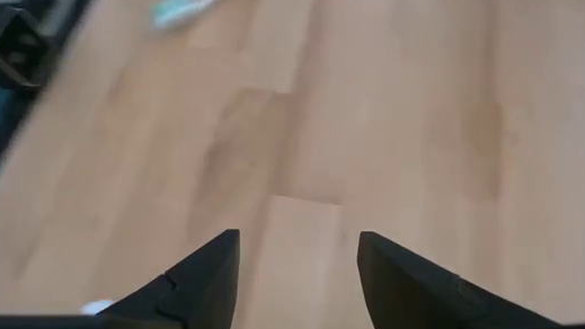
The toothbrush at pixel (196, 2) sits 11.9 in from the camera.
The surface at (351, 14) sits 11.6 in from the camera.
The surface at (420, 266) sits 3.2 in from the camera.
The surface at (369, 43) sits 11.1 in from the camera.
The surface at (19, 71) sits 10.0 in from the camera.
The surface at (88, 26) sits 12.1 in from the camera.
